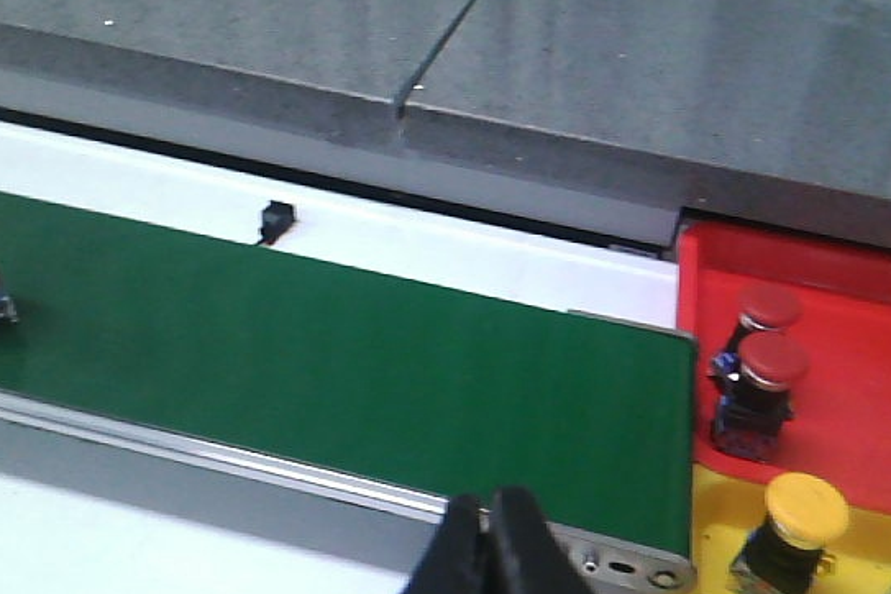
To push the red button at (x=775, y=356) off the farther of the photo's left and right edges, which side of it do I poke, right or left?
Answer: right
If a horizontal line swept up the image from its bottom edge, which would it touch first, the yellow button at (x=808, y=507) or the red button at (x=775, y=356)?
Answer: the yellow button
